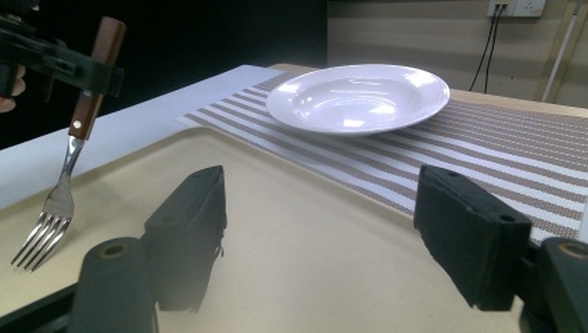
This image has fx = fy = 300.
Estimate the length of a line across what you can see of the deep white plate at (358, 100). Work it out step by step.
Real size ≈ 20.1 cm
Edge pixels: (268, 100), (447, 100)
Size in the image = 447 - 268 = 179 px
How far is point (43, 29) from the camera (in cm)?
62.0
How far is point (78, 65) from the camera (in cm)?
22.0
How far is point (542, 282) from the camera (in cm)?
5.7
